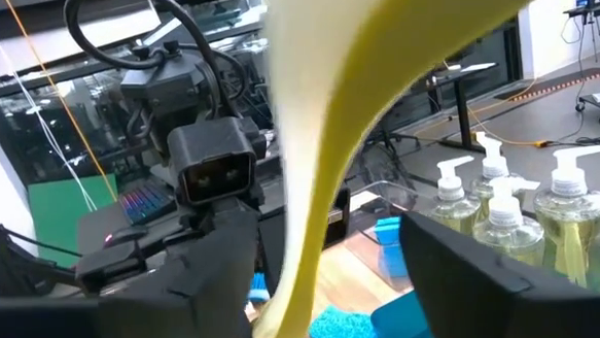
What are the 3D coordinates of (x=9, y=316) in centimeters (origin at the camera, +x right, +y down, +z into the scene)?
(-3.0, 1.5, 3.5)

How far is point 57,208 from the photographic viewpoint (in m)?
3.074

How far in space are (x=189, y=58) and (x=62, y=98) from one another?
3.877 metres

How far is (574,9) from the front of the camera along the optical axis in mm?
2911

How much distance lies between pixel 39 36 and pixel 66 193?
1512 mm

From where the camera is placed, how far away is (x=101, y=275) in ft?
0.627

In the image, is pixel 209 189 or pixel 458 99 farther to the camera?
pixel 458 99

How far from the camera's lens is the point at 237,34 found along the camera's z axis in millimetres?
3828

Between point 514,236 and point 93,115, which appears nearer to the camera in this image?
point 514,236

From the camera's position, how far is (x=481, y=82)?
4.792 m

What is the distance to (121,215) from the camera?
1.196 metres

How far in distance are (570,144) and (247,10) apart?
3.449 m

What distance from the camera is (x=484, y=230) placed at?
0.334m

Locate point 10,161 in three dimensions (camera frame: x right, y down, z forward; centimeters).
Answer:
(-279.4, -7.4, 319.3)

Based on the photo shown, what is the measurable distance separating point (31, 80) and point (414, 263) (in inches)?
163.38

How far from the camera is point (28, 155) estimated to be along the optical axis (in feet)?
10.740

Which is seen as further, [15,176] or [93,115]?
[93,115]
